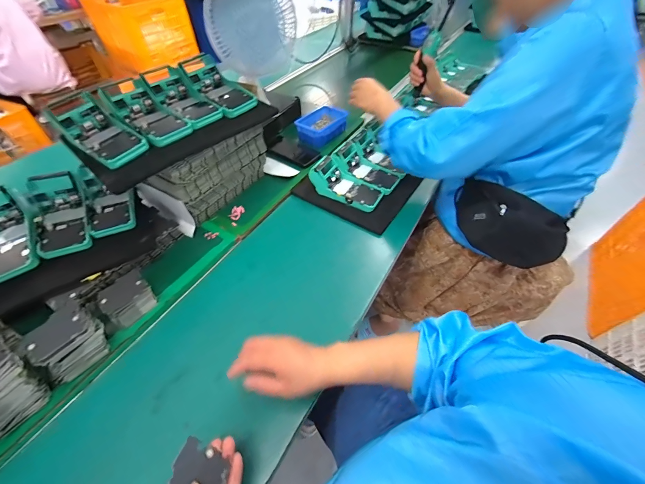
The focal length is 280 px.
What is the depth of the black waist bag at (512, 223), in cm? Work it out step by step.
Edges: (455, 202), (564, 250)
Physical size: about 27.7 cm
Apparent size = sqrt((564 - 455)^2 + (250 - 202)^2) = 119 px
Distance = focal length * physical size / apparent size = 280 * 27.7 / 119 = 65.2 cm
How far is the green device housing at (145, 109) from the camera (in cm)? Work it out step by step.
Edges: (111, 83), (175, 141)
Physical size: about 16.0 cm
Apparent size = sqrt((175 - 111)^2 + (141 - 83)^2) = 86 px
Distance = focal length * physical size / apparent size = 280 * 16.0 / 86 = 52.1 cm
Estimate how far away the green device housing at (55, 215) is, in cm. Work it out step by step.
Edges: (52, 173), (69, 254)
Physical size: about 15.7 cm
Apparent size = sqrt((69 - 52)^2 + (254 - 173)^2) = 83 px
Distance = focal length * physical size / apparent size = 280 * 15.7 / 83 = 53.0 cm
